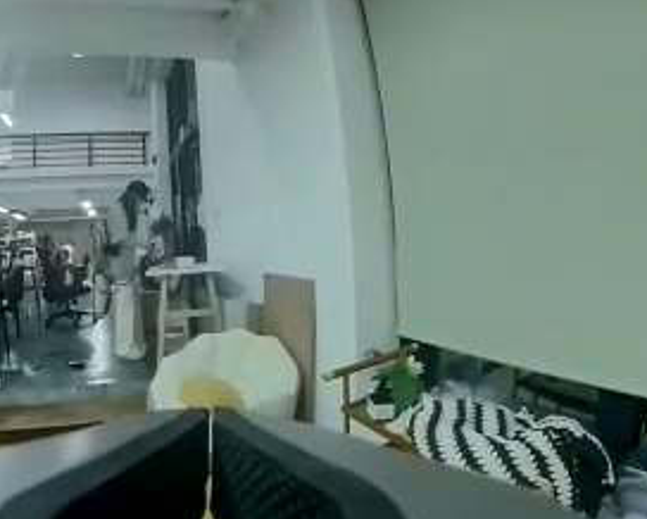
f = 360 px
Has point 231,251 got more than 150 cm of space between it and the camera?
Yep

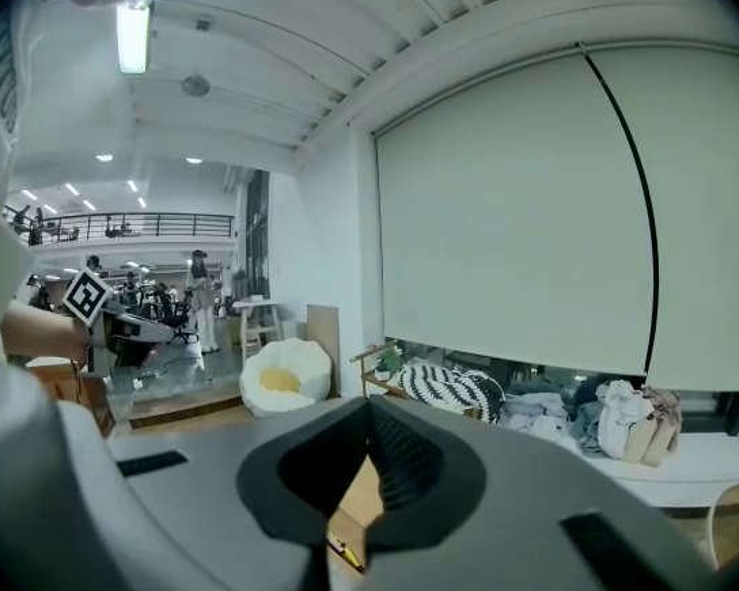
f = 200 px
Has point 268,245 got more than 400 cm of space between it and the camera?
Nope

